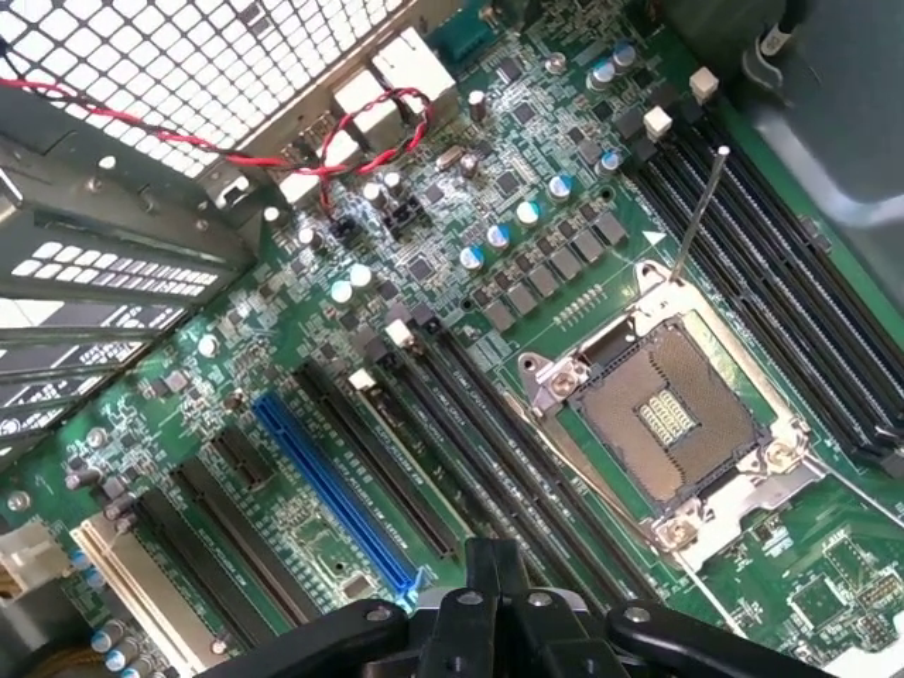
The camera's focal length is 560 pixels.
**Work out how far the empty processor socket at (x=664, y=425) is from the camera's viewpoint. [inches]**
8.4 in.

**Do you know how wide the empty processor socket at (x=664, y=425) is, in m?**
0.050 m.

